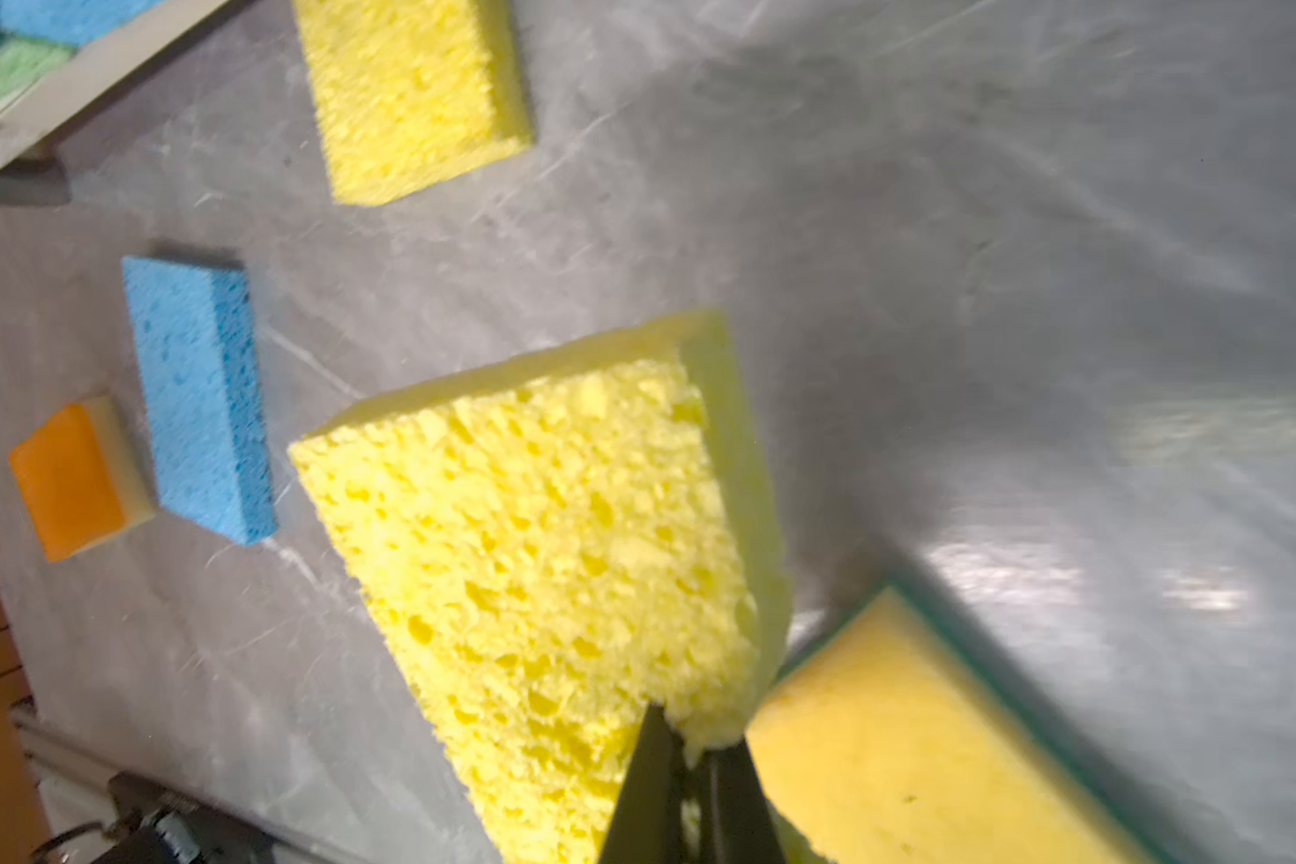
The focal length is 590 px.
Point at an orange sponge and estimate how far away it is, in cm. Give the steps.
Position in the image: (73, 480)
Edges: (53, 416), (106, 538)
Apparent size = sqrt((106 - 53)**2 + (538 - 416)**2) = 133 px
Real size ~ 7.2 cm
Depth = focal length * real size / apparent size = 590 * 7.2 / 133 = 31.9 cm
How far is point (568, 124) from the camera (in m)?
0.179
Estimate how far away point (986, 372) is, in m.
0.142
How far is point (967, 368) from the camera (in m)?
0.143
